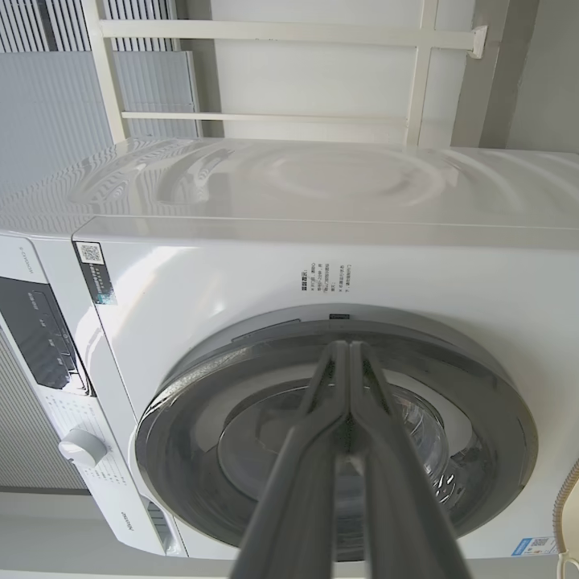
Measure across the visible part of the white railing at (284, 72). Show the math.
Actual size ~ 76.9 cm
Opposite edges: (96, 72), (428, 72)
Size in pixels = 428 - 96 = 332 px
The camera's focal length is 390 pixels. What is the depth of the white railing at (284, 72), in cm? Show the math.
Distance from the camera = focal length * actual size / size in pixels = 390 * 76.9 / 332 = 90.3 cm
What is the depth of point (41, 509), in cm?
173.2
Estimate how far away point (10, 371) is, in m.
1.45
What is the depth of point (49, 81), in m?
0.98
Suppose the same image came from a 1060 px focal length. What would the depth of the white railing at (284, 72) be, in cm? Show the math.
Distance from the camera = focal length * actual size / size in pixels = 1060 * 76.9 / 332 = 245.5 cm
